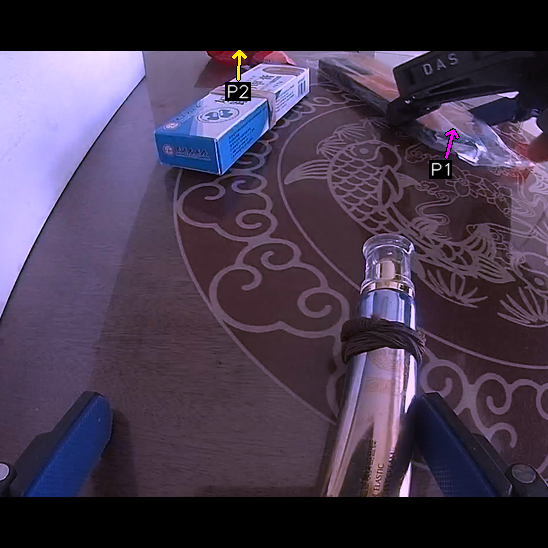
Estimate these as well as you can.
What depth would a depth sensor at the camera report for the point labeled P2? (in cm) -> About 29.2 centimeters.
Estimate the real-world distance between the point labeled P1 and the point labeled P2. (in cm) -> About 20.7 centimeters.
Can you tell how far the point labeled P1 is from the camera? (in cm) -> About 21.5 centimeters.
